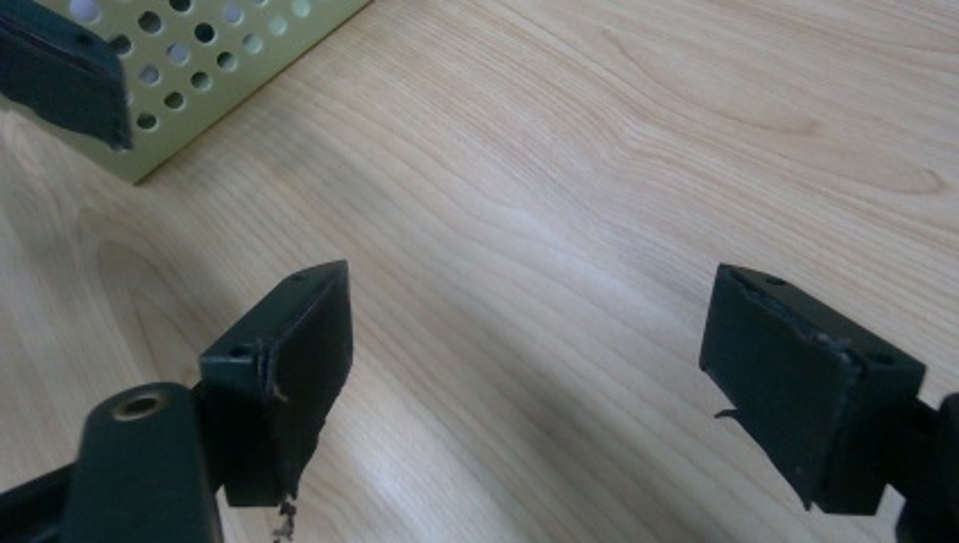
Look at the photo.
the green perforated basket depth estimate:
21.7 centimeters
